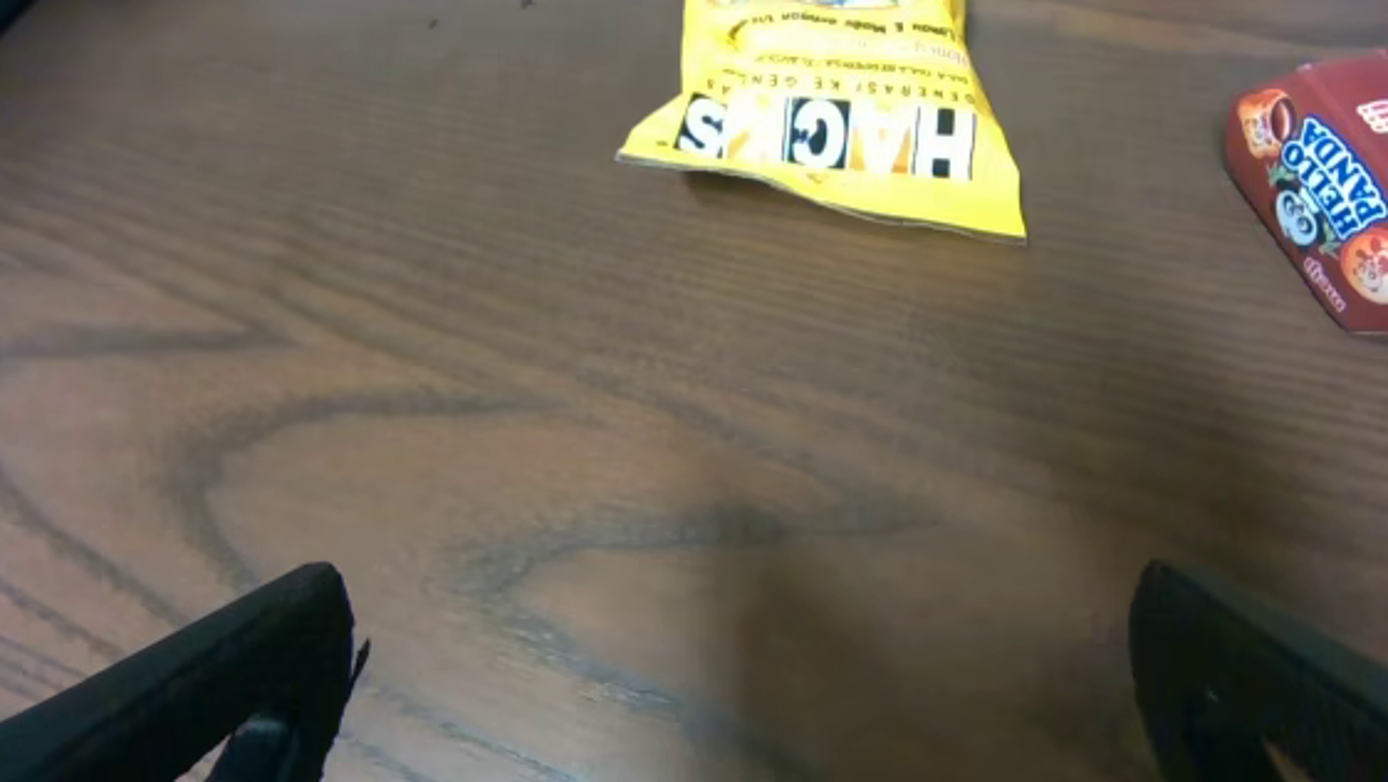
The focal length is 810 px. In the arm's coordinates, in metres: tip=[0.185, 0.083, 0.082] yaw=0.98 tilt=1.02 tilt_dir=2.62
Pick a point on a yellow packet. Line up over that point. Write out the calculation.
Yellow packet: at (830, 105)
Spot straight below the gripper: (776, 732)
Error right in the image ≈ 0.022 m
Error up in the image ≈ 0.158 m
Image right, in the arm's axes = (cos(yaw), sin(yaw)) = (cos(0.98), sin(0.98)) = (0.557, 0.830)
Image up, in the arm's axes = (-sin(yaw), cos(yaw)) = (-0.830, 0.557)
Move = error right × image right + error up × image up = 0.022 × (0.557, 0.830) + 0.158 × (-0.830, 0.557) = (-0.119, 0.106) m
Target = tip + move = (0.185, 0.083) + (-0.119, 0.106) = (0.066, 0.189) m
Length of the move = √((-0.119)² + 0.106²) = 0.159 m
Lined up before the move (within 0.02 m)? 0.159 ≥ 0.02, so no
